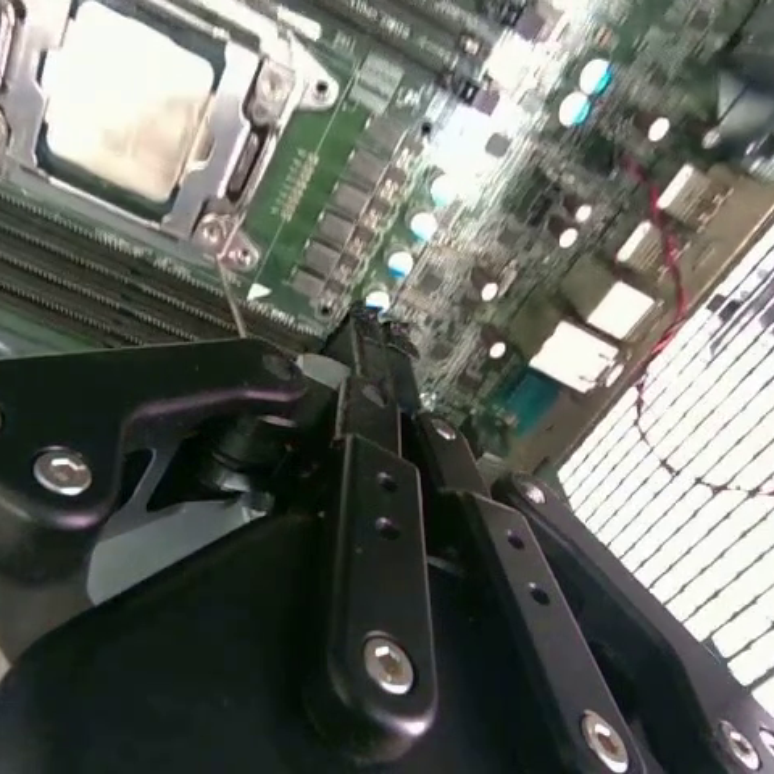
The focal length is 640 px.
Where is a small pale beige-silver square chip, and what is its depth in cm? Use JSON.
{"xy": [128, 104], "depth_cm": 17.8}
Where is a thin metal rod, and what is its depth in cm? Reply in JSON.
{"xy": [229, 291], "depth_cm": 21.5}
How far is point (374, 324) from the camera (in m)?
0.156
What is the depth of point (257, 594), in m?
0.072
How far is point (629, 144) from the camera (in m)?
0.186
